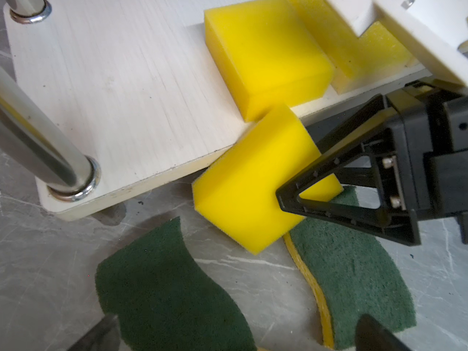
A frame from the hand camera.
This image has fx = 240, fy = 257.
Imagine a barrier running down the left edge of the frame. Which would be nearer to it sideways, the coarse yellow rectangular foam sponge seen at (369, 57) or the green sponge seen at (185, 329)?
the green sponge
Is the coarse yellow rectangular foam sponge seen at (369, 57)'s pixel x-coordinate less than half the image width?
no
